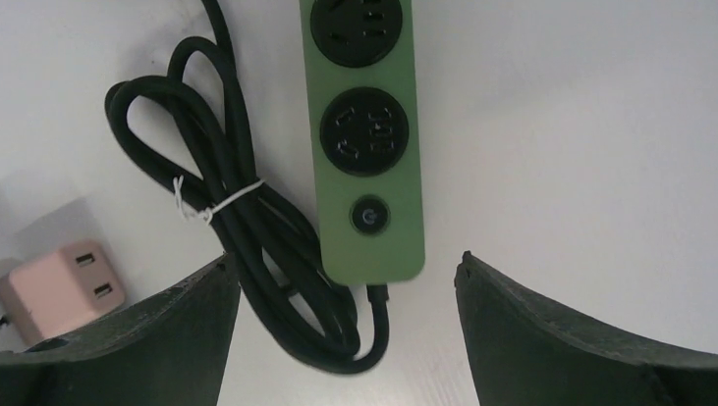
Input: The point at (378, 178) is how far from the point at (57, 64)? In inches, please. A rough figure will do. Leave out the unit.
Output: 7
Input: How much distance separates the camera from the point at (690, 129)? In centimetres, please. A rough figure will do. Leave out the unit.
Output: 19
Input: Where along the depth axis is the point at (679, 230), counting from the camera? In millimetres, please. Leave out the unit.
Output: 201
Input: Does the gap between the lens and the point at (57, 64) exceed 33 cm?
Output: No.
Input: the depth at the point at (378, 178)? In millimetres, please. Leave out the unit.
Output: 181
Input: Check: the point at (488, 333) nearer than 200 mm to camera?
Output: Yes.
